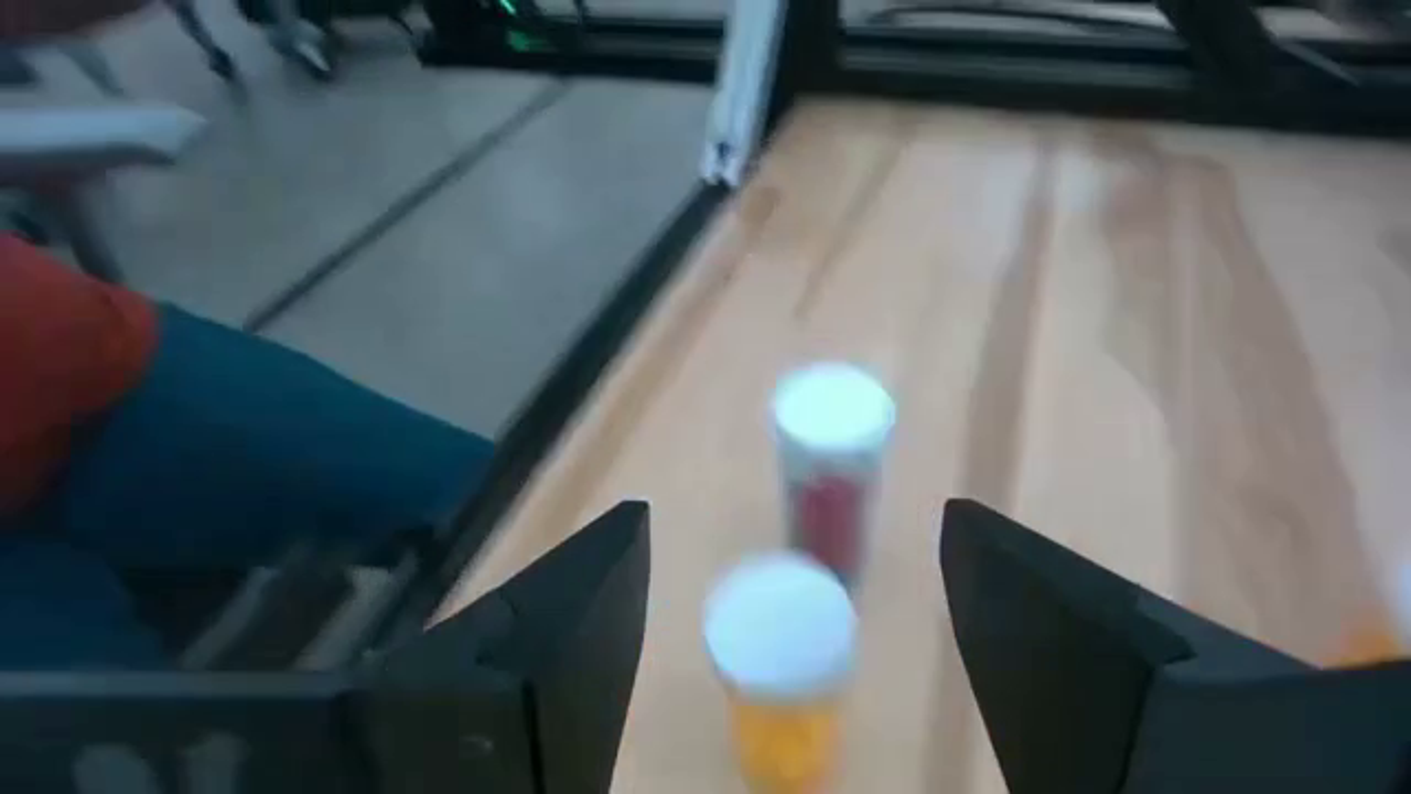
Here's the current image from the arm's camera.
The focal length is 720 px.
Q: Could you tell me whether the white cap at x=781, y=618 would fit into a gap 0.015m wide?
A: no
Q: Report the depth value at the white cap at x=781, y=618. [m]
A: 0.122
